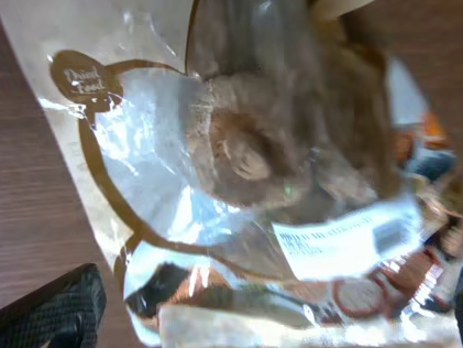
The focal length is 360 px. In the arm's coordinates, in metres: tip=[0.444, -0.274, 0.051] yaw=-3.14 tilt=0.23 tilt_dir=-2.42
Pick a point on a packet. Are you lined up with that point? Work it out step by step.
Packet: pixel (260, 159)
Going straight down, the gripper lands at: (266, 233)
Gap right in the picture ≈ -0.003 m
Gap up in the picture ≈ 0.028 m
Picture right, in the arm's axes = (cos(yaw), sin(yaw)) = (cos(-3.14), sin(-3.14)) = (-1.000, -0.002)
Picture up, in the arm's axes = (-sin(yaw), cos(yaw)) = (0.002, -1.000)
Move = gap right * picture right + gap up * picture up = -0.003 * (-1.000, -0.002) + 0.028 * (0.002, -1.000) = (0.003, -0.028) m
Goal = tip + move = (0.444, -0.274) + (0.003, -0.028) = (0.447, -0.302) m
Distance to move = sqrt(0.003^2 + (-0.028)^2) = 0.028 m
Lined up (within 0.02 m)? 0.028 >= 0.02, so no
